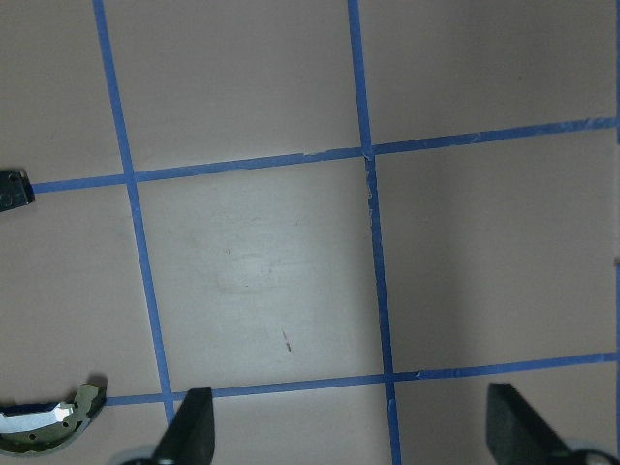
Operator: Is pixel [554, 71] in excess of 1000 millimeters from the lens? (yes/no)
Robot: no
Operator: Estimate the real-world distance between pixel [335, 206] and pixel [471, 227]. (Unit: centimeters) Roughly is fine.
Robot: about 14 centimeters
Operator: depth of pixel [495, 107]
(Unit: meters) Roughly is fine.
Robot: about 0.43 meters
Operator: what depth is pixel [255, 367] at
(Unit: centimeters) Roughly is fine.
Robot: about 48 centimeters
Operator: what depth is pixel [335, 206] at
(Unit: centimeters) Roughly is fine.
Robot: about 45 centimeters
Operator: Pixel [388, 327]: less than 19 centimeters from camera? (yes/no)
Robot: no
